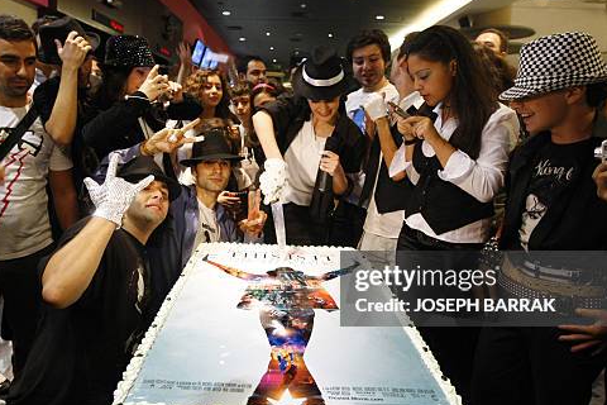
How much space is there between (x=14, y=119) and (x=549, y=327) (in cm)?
164

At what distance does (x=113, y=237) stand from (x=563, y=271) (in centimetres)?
125

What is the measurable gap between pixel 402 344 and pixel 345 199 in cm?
128

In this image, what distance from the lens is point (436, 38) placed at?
5.54 ft

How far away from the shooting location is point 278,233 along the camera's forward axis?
6.76 feet

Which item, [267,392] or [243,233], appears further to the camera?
[243,233]

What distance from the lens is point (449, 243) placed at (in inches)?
67.5

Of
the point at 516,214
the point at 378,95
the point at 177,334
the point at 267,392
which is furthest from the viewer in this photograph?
the point at 378,95

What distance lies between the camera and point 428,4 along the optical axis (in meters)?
8.16

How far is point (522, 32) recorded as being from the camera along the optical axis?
5.30 m

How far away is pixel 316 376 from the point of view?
1023 mm

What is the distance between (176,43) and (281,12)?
1.98 meters

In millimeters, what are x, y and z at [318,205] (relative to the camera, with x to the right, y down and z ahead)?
(65, 15, 2273)

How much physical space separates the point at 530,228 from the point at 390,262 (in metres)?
0.60

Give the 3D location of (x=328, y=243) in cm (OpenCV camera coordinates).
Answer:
(12, 20, 243)

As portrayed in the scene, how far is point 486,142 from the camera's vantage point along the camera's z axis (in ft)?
5.41

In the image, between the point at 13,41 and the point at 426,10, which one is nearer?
the point at 13,41

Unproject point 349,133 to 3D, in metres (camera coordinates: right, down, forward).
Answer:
(0.21, -0.32, 2.30)

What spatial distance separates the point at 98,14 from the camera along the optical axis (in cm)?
432

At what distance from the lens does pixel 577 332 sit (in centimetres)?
140

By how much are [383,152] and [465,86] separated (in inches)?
19.4

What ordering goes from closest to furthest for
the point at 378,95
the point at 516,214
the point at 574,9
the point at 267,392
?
the point at 267,392 < the point at 516,214 < the point at 378,95 < the point at 574,9

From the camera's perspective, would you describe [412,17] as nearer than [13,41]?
No
